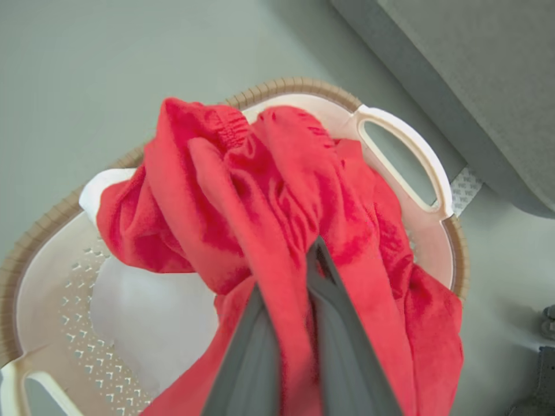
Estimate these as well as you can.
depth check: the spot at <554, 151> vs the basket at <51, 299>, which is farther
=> Of the spot at <554, 151> and the basket at <51, 299>, the one farther from the camera is the spot at <554, 151>.
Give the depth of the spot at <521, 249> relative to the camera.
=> The distance between the lens and the spot at <521, 249> is 40.5 cm.
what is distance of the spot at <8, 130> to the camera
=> The camera sees the spot at <8, 130> at a depth of 32.4 cm.
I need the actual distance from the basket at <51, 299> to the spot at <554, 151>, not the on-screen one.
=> Going straight from the basket at <51, 299> to the spot at <554, 151> covers 45.0 cm.
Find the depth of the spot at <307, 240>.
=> The spot at <307, 240> sits 9.0 cm from the camera.
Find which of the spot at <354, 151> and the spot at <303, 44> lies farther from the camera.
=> Between the spot at <354, 151> and the spot at <303, 44>, the more distant from the lens is the spot at <303, 44>.
